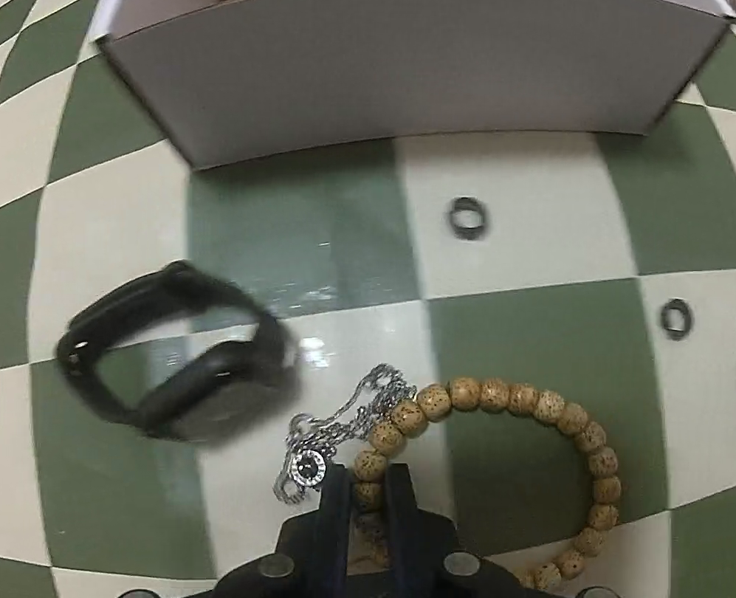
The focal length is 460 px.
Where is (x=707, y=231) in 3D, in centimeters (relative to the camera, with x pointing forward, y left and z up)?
(14.1, -13.3, 3.2)

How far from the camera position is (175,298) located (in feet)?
0.430

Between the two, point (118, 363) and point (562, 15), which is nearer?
point (562, 15)

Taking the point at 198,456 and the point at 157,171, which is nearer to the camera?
the point at 198,456

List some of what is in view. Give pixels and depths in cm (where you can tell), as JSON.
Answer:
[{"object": "open white cardboard box", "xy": [403, 55], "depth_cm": 11.5}, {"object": "black watch", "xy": [174, 366]}, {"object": "wooden bead bracelet", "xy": [537, 407]}, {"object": "checkered table", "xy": [116, 521], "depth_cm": 12.5}, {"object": "thin silver pendant chain", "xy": [353, 424]}]

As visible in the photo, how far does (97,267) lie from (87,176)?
0.150ft

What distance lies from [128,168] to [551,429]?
18.2 centimetres

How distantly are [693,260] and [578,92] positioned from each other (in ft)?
0.244

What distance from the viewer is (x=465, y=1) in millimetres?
95

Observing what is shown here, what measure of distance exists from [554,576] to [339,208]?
0.448 feet

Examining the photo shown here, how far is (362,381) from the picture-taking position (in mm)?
133

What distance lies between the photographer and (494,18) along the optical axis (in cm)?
10.1

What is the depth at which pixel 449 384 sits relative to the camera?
5.10 inches

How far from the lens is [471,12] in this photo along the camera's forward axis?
0.099 m

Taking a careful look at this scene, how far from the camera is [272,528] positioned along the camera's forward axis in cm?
12.3

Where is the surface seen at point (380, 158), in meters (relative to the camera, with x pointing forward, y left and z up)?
(0.153, -0.004, 0.049)

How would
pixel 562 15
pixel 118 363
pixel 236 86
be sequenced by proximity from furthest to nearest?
pixel 118 363
pixel 236 86
pixel 562 15

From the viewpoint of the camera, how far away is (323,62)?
0.377ft
